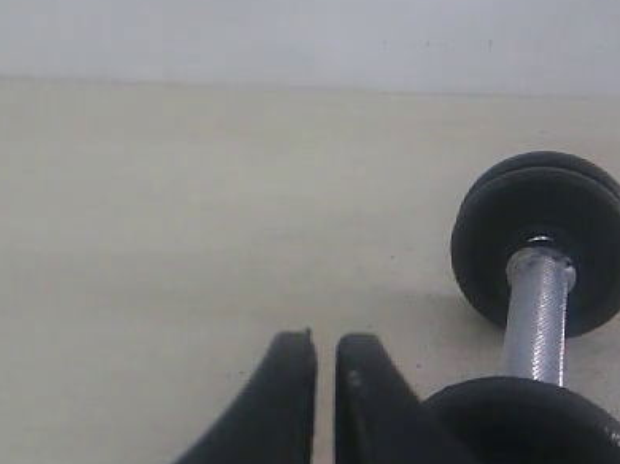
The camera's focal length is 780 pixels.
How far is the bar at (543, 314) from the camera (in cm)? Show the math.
Physical size ≈ 2.5 cm
Edge pixels: (507, 313), (565, 315)
Apparent size = √((565 − 507)² + (315 − 313)²) = 58 px
Depth = focal length × physical size ÷ apparent size = 780 × 2.5 ÷ 58 = 33.6 cm
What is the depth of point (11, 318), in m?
0.408
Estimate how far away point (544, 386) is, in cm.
25.5
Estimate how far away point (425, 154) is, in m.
0.577
